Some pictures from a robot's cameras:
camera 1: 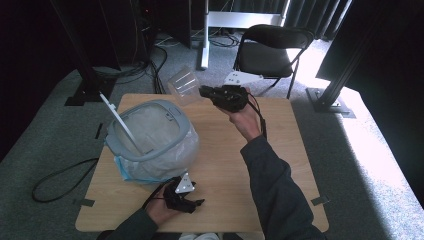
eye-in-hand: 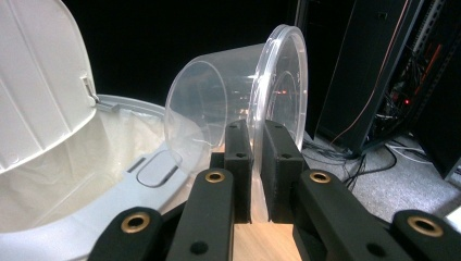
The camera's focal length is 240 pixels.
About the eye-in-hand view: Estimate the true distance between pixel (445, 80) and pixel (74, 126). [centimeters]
roughly 195.0 centimeters
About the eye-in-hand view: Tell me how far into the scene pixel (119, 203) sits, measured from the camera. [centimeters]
roughly 15.0 centimeters
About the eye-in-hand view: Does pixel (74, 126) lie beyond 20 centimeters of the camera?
yes
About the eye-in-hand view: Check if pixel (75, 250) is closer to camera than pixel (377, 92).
yes
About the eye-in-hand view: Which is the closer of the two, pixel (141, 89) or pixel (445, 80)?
pixel (141, 89)
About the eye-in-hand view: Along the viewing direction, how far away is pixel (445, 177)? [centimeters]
roughly 129.3 centimeters
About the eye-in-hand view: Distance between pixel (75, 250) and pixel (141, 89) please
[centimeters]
roughly 115.0 centimeters
